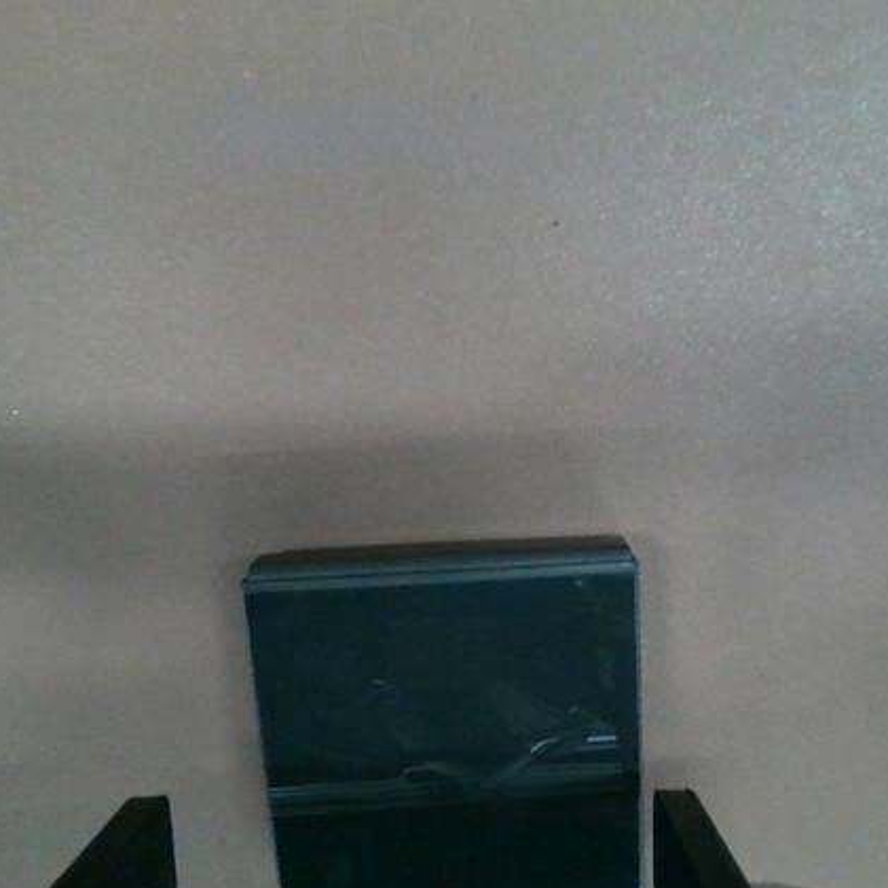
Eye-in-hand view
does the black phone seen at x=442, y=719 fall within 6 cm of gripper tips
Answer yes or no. Yes.
